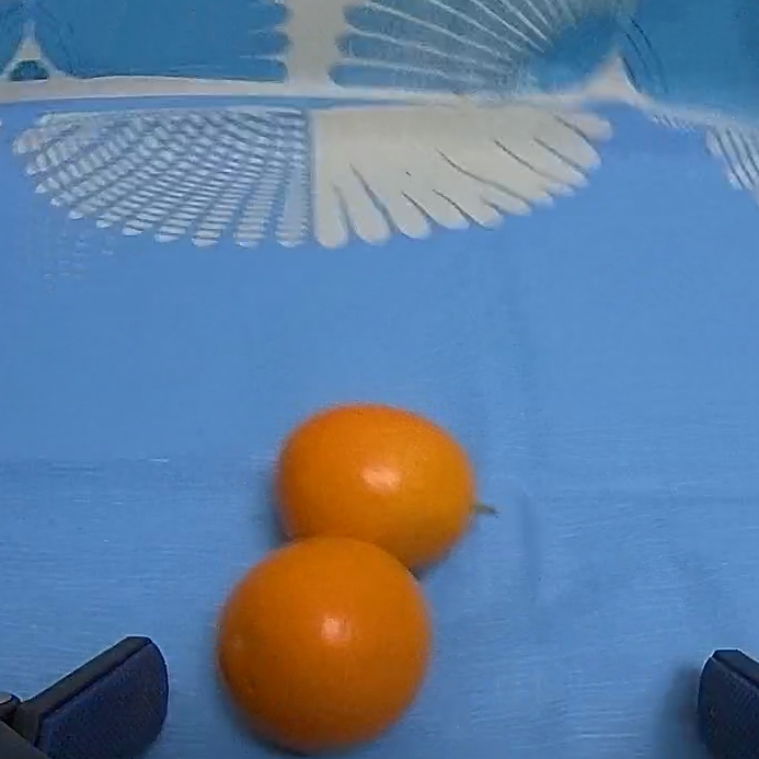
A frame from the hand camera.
The true width of the large orange at pixel [322, 632] is 4 centimeters.
From the viewpoint of this photo, the large orange at pixel [322, 632] is 13 centimeters away.
